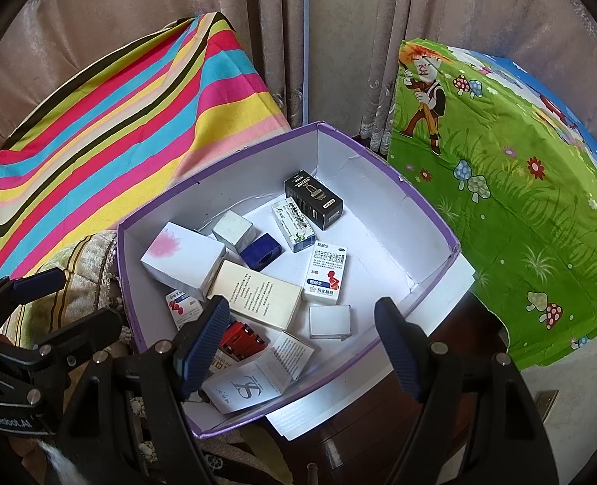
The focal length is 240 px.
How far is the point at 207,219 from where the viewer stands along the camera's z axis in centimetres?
31.9

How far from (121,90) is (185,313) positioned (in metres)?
0.64

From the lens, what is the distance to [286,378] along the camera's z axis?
0.687 feet

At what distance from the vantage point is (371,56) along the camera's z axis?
0.69m

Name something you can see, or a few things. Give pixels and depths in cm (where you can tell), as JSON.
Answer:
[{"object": "purple-rimmed white cardboard box", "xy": [436, 226], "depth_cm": 22.5}, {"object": "green cartoon-print cloth", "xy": [514, 206]}, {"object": "red toy", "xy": [244, 339], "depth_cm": 23.6}, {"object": "pink blot", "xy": [163, 244], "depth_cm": 25.5}, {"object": "rainbow-striped cloth", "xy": [103, 147], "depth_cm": 32.0}]

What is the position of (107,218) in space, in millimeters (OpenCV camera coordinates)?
(-245, -29, 237)

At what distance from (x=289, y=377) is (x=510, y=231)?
0.46m

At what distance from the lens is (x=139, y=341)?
166 millimetres

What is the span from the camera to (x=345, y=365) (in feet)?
0.55

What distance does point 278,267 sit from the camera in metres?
0.32

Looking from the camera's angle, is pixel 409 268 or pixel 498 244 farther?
pixel 498 244

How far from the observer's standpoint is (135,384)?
0.06 m

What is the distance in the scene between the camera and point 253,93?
0.28m

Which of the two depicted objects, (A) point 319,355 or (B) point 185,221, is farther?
(B) point 185,221

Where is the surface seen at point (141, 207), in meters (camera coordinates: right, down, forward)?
(-0.181, -0.039, 0.232)

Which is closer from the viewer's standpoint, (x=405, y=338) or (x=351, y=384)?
(x=405, y=338)

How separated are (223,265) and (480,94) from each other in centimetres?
48.3

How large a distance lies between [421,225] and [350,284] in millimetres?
117
